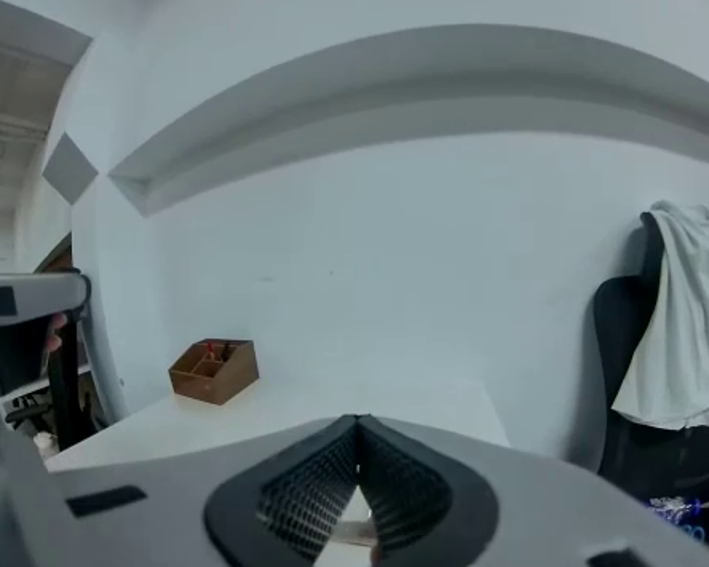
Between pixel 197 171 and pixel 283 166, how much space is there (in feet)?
1.130

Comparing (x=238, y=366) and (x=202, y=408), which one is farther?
(x=238, y=366)

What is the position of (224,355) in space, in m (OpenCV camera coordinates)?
(-0.338, 0.183, 0.563)

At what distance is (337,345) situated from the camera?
576 mm

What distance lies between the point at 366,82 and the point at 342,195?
29.1 cm

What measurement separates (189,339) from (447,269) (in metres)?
0.831

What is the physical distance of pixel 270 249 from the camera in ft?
2.012

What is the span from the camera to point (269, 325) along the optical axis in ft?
2.053

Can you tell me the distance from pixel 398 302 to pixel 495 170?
369 mm

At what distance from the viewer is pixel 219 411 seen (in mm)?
475

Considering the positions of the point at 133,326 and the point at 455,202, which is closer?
the point at 455,202

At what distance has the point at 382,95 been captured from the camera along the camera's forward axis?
0.516 metres

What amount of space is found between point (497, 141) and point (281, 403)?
0.782m

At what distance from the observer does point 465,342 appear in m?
0.497

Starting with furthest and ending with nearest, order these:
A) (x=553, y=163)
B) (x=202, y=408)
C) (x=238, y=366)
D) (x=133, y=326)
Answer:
(x=133, y=326) → (x=238, y=366) → (x=202, y=408) → (x=553, y=163)

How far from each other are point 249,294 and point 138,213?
0.623m

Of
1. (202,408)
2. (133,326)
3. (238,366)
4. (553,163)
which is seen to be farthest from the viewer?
(133,326)

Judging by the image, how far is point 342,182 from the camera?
21.83 inches

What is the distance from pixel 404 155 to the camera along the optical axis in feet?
1.685

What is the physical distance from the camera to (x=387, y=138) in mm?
521

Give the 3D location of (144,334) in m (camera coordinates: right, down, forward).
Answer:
(-0.775, 0.178, 0.711)

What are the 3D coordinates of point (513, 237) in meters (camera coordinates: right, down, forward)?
(0.340, -0.103, 0.460)

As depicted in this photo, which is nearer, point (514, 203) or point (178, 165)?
point (514, 203)
